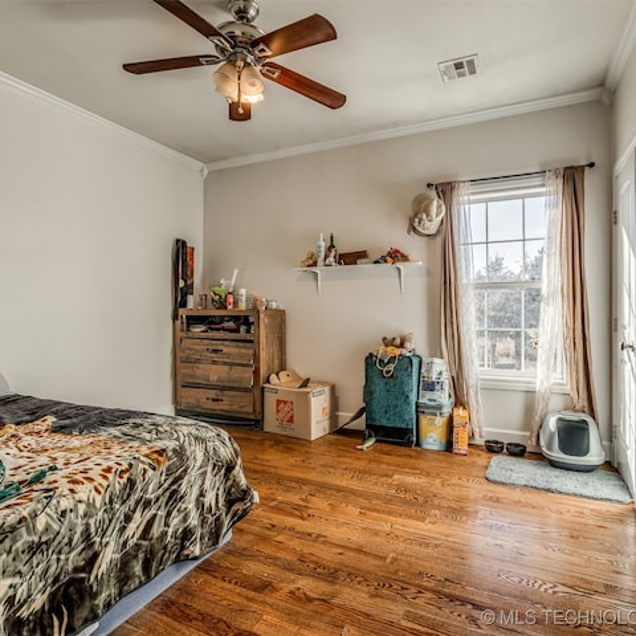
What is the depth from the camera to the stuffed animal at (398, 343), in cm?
368.8
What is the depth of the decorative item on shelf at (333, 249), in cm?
394.7
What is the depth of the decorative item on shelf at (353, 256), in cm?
388.9
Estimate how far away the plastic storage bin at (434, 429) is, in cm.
341.4
